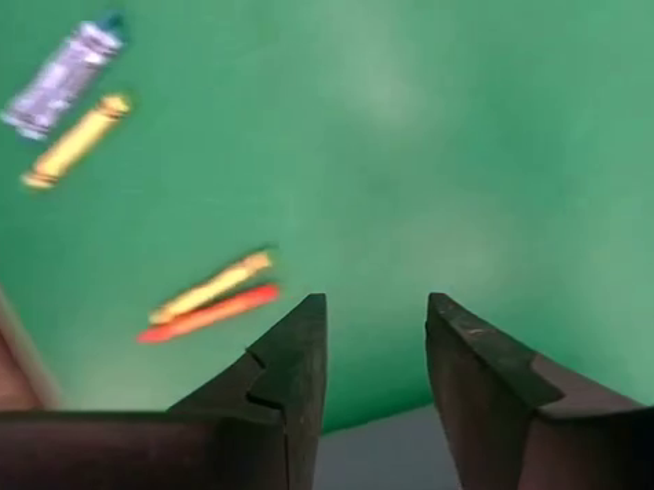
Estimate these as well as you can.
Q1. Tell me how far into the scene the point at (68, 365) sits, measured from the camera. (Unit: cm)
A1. Approximately 29.5 cm.

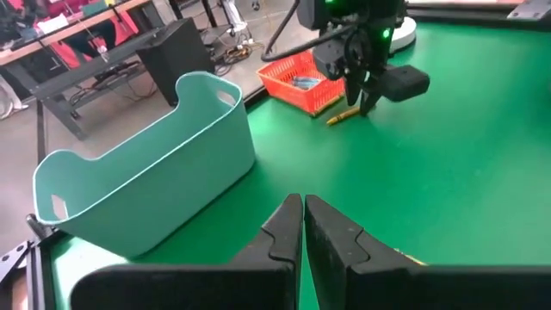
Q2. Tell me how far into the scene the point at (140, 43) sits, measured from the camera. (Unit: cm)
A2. Approximately 232.1 cm.

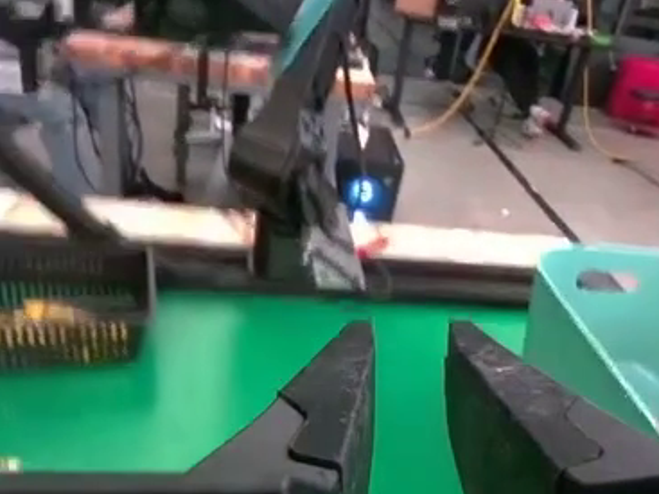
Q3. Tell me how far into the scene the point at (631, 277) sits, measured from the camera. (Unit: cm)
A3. Approximately 50.6 cm.

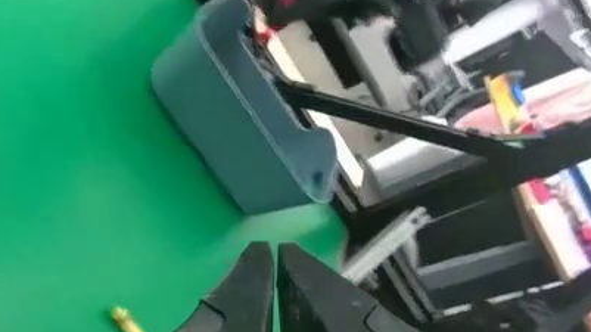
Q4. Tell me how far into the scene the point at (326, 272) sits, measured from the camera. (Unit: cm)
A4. Approximately 8.9 cm.

